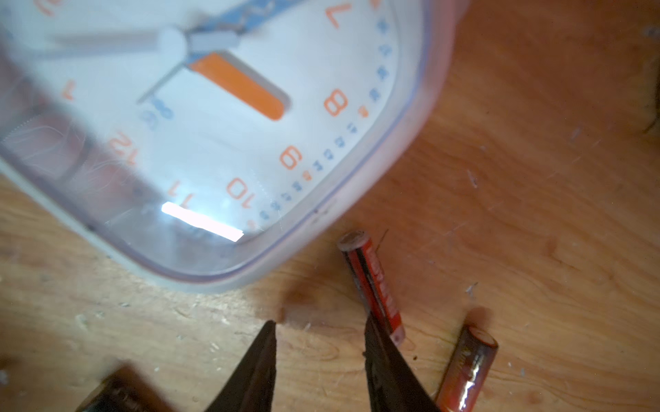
the battery at (356, 245) breadth: 11mm
the battery at (356, 245) or the alarm at (202, 125) farther away: The battery
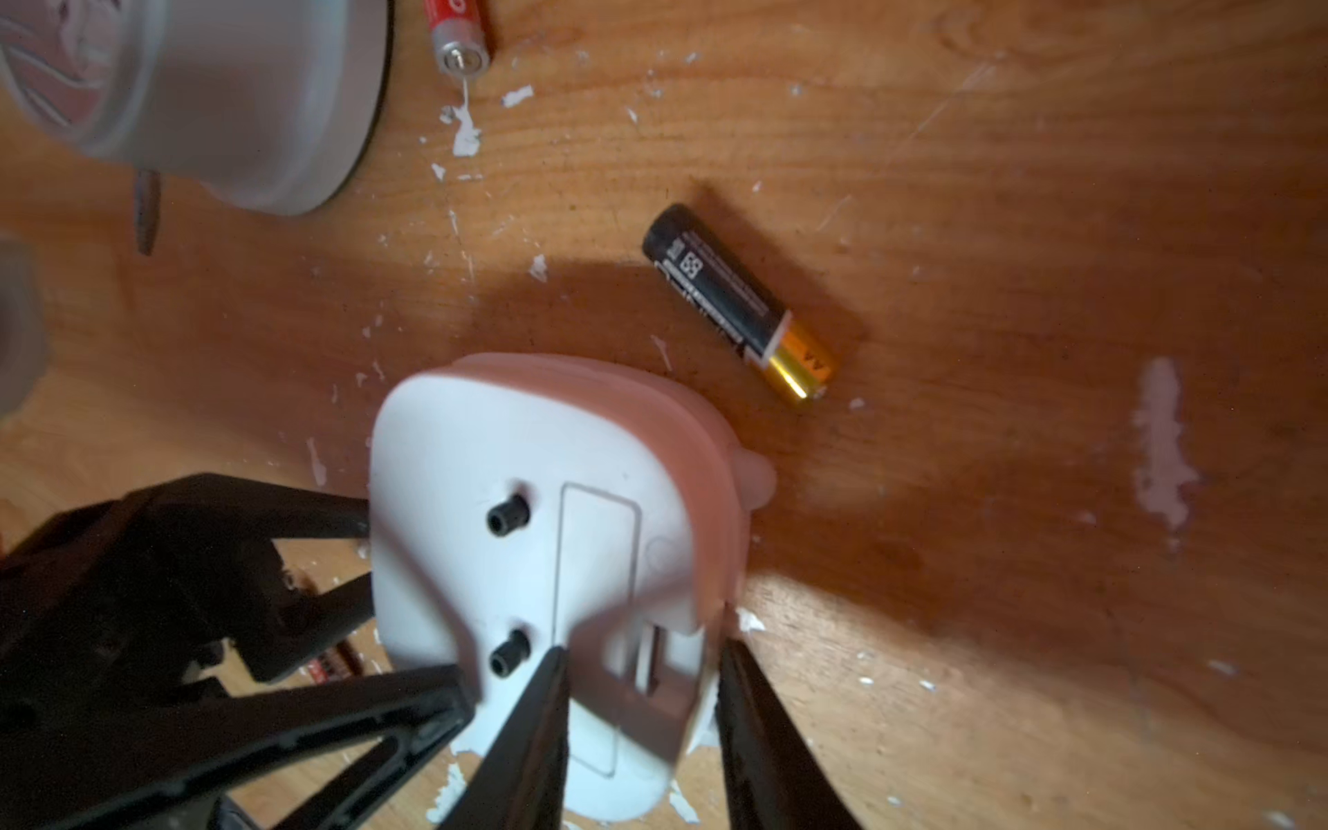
the black-and-gold battery at (703, 269) or the red battery at (467, 61) farther away: The red battery
